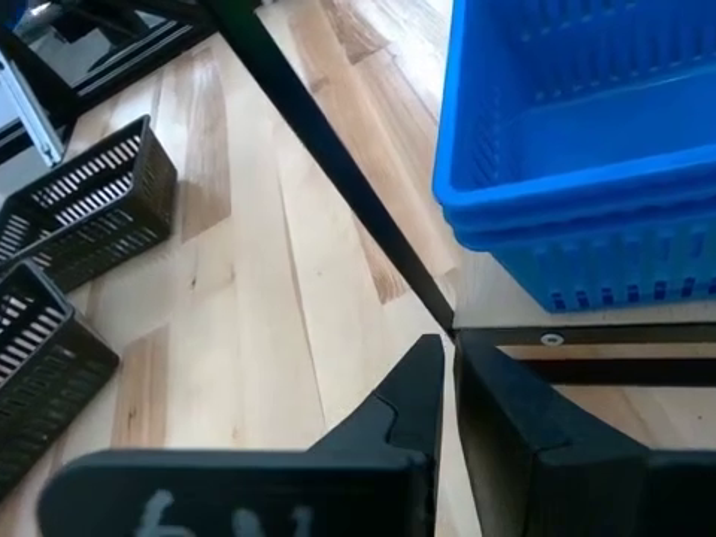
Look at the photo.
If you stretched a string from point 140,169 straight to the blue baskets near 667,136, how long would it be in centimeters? 36.0
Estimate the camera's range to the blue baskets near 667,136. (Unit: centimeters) 17.8
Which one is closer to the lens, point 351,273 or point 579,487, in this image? point 579,487
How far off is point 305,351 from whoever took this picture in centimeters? 27.0
